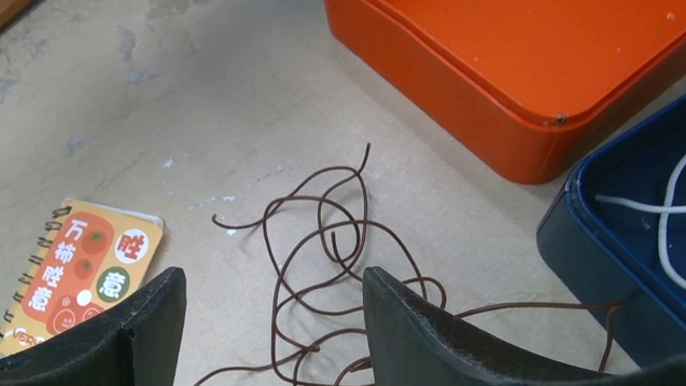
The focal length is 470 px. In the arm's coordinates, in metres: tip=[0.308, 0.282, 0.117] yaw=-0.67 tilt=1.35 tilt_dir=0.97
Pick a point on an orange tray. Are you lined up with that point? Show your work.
Orange tray: pixel (530, 47)
Where the gripper would land if it went straight down: (330, 341)
Error right in the picture: about 0.127 m
Error up in the picture: about 0.160 m
Picture right, in the arm's axes = (cos(yaw), sin(yaw)) = (cos(-0.67), sin(-0.67)) = (0.784, -0.621)
Picture up, in the arm's axes = (-sin(yaw), cos(yaw)) = (0.621, 0.784)
Move = error right * picture right + error up * picture up = 0.127 * (0.784, -0.621) + 0.160 * (0.621, 0.784) = (0.199, 0.047) m
Goal = tip + move = (0.308, 0.282) + (0.199, 0.047) = (0.507, 0.329) m
Length of the move = sqrt(0.199^2 + 0.047^2) = 0.204 m
Lined up (within 0.02 m)? 0.204 >= 0.02, so no
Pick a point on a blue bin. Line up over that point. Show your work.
Blue bin: pixel (597, 235)
Where the gripper would land if it went straight down: (330, 341)
Error right in the picture: about 0.114 m
Error up in the picture: about 0.022 m
Picture right, in the arm's axes = (cos(yaw), sin(yaw)) = (cos(-0.67), sin(-0.67)) = (0.784, -0.621)
Picture up, in the arm's axes = (-sin(yaw), cos(yaw)) = (0.621, 0.784)
Move = error right * picture right + error up * picture up = 0.114 * (0.784, -0.621) + 0.022 * (0.621, 0.784) = (0.103, -0.054) m
Goal = tip + move = (0.308, 0.282) + (0.103, -0.054) = (0.411, 0.228) m
Length of the move = sqrt(0.103^2 + (-0.054)^2) = 0.116 m
Lined up to begin with (within 0.02 m)? 0.116 >= 0.02, so no
